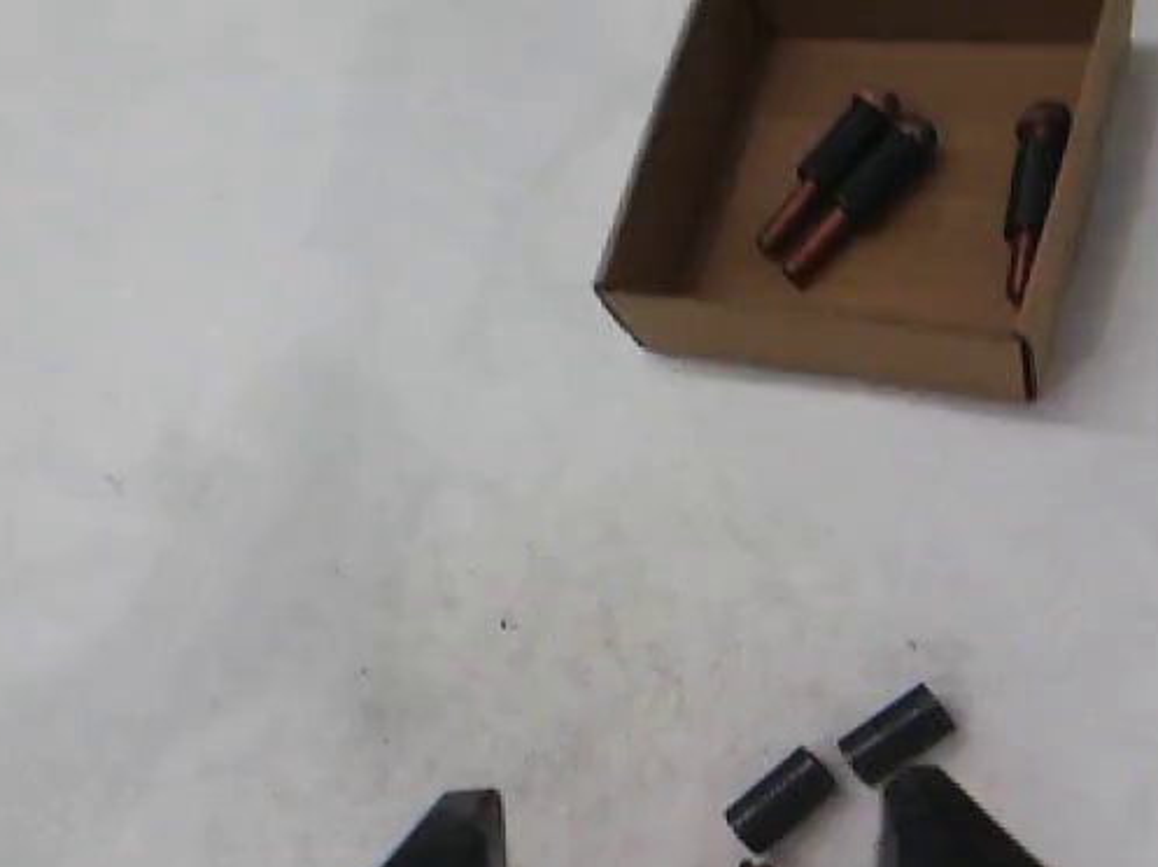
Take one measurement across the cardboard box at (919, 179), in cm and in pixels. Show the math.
Physical size ≈ 15.1 cm
Edges: (644, 142), (1087, 203)
Apparent size = √((1087 − 644)² + (203 − 142)²) = 447 px
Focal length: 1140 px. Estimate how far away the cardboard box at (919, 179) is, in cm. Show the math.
Distance = focal length × physical size ÷ apparent size = 1140 × 15.1 ÷ 447 = 38.5 cm
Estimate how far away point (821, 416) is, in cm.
39.6
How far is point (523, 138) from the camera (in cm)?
47.4
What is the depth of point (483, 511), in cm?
42.7
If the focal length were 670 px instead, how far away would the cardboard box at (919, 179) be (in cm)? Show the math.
Distance = focal length × physical size ÷ apparent size = 670 × 15.1 ÷ 447 = 22.6 cm
